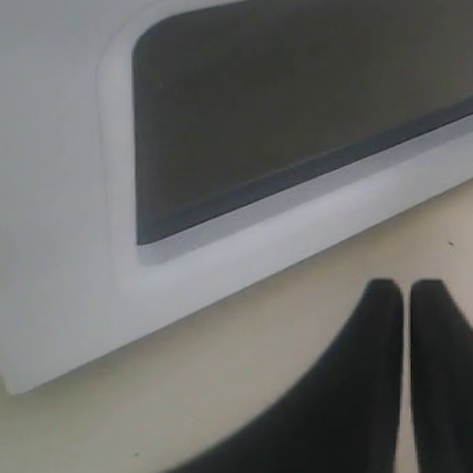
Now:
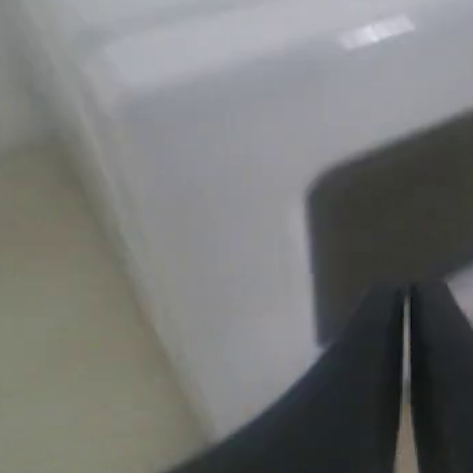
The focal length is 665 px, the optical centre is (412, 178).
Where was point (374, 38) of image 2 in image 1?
out of view
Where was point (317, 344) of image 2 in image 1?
[135, 250]
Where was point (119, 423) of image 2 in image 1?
out of view
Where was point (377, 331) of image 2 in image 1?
on the gripper
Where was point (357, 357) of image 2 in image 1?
on the gripper
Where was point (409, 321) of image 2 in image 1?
on the gripper
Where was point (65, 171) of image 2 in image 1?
out of view
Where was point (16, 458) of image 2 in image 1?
out of view
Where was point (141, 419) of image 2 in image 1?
out of view
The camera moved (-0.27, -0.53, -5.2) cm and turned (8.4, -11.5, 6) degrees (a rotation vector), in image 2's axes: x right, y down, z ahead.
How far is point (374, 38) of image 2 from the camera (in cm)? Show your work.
Same point in image 1: out of view, so can't triangulate
Depth: about 21.8 cm
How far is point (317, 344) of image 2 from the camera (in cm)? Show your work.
Same point in image 1: (135, 250)
Lens distortion: small
Corrected for the turn = (135, 250) rotated by (-8.4, 11.5, -6) degrees = (289, 365)
Shift in x = 289 - 317 = -28 px
Pixels from centre = 289 - 412 = -123 px
Depth = (focal length * move right - pixels from centre * move ahead) / shift = (665 * (-0.27) - (-123) * (-5.2)) / (-28) = (-179.55 - 639.6) / (-28) = -819.15 / (-28) = 29.3 cm
